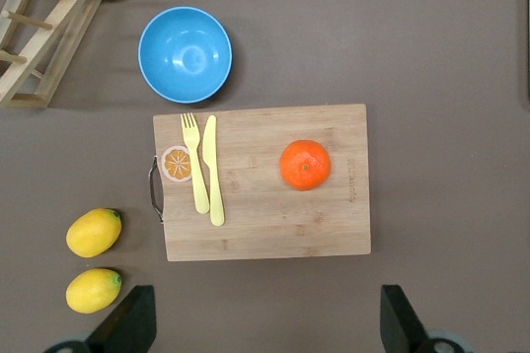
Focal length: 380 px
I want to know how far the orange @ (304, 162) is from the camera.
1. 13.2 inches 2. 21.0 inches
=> 2
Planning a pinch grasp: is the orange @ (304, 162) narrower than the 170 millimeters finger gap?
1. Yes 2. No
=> 1
